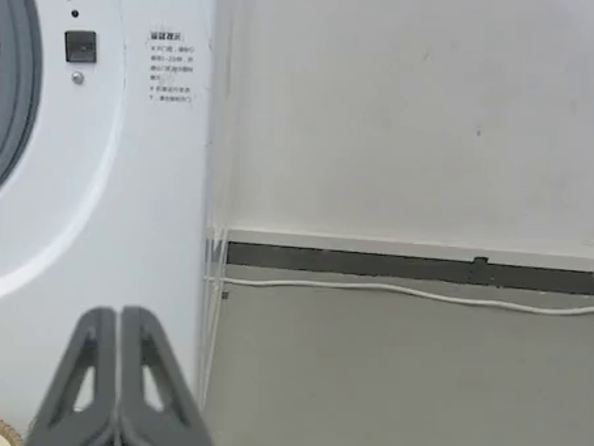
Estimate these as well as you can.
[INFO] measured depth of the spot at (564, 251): 112 centimetres
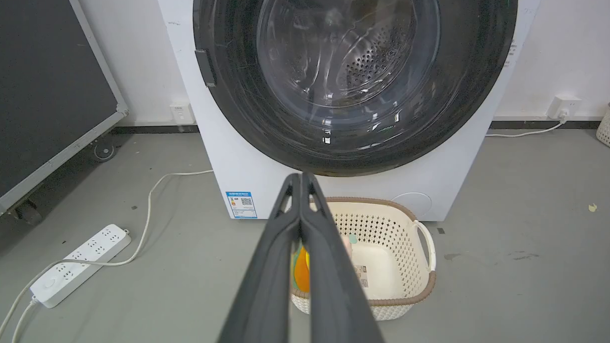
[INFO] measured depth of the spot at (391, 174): 57 centimetres
